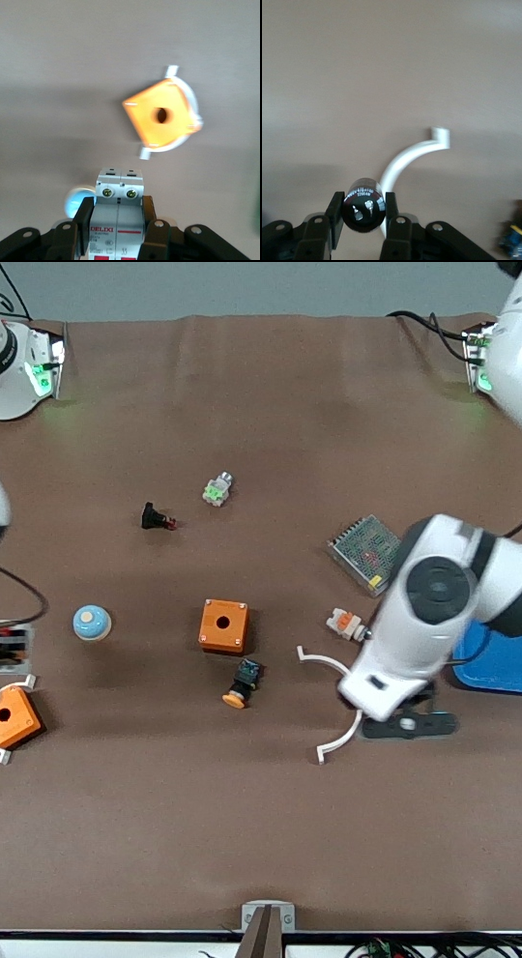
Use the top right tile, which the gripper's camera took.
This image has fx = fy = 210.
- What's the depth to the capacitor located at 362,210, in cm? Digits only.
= 13.6
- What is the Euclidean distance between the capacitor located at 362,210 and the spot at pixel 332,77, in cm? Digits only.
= 19.1
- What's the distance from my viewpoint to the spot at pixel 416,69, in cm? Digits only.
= 28.1
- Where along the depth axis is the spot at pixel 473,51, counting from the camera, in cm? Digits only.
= 28.8
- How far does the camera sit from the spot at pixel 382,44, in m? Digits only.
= 0.277
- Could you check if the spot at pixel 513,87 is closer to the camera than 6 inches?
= Nope
